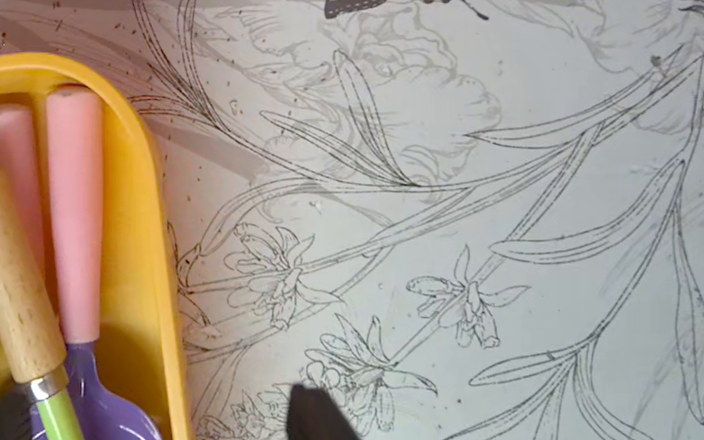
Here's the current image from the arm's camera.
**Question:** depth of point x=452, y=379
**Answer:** 29.9cm

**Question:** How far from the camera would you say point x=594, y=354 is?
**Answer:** 30.2cm

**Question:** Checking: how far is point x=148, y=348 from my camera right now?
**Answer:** 28.2cm

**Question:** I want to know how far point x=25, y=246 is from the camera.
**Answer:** 22.6cm

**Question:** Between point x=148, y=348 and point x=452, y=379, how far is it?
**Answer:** 13.1cm

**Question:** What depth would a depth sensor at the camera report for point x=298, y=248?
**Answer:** 28.5cm

